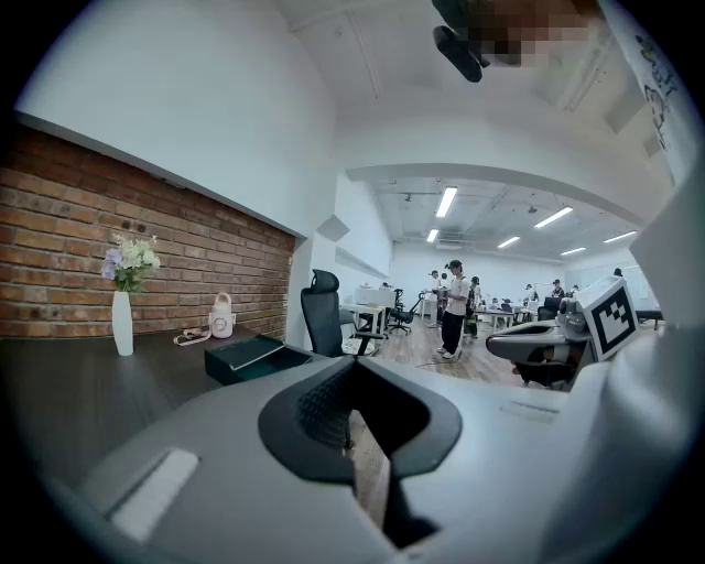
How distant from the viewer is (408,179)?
2693mm

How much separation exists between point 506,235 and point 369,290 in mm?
5701

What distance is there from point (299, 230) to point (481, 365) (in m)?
3.282

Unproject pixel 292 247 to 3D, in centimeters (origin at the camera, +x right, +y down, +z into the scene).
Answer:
(-52.4, -26.6, 136.2)

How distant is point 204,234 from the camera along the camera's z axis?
0.665m

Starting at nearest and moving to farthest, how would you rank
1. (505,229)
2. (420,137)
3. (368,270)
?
(420,137) → (368,270) → (505,229)

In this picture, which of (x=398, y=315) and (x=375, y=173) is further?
(x=398, y=315)

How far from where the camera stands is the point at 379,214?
374.7cm

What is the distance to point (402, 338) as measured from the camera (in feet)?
11.200

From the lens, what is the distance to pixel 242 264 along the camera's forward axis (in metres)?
0.922

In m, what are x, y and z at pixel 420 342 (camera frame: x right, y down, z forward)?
(1.409, 1.356, 3.275)

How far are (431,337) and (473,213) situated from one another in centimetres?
342.9

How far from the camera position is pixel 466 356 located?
2.552m

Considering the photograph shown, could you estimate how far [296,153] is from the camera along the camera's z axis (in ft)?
3.346

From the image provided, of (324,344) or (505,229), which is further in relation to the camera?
(505,229)

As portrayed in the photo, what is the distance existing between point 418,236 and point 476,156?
4.486 m

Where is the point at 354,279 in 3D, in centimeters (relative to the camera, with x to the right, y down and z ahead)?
(0.6, 1.6, 298.8)

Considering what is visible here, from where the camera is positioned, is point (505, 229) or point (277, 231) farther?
point (505, 229)

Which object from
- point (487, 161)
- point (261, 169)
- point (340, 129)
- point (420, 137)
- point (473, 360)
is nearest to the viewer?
point (261, 169)

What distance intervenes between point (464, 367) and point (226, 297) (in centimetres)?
307.8

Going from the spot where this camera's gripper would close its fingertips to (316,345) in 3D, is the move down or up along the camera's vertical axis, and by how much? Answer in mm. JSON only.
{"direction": "down", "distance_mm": 379}

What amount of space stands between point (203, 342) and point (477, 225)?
6.126m

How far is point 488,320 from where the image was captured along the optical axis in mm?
4570

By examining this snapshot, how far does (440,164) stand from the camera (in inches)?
45.44

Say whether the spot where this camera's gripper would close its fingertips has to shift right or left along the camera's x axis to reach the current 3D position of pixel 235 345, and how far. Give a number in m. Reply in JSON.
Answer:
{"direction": "left", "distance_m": 0.410}

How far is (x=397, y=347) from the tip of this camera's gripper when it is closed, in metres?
3.190

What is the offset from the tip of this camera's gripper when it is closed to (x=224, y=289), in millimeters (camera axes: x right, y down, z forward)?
(-747, 8, 700)
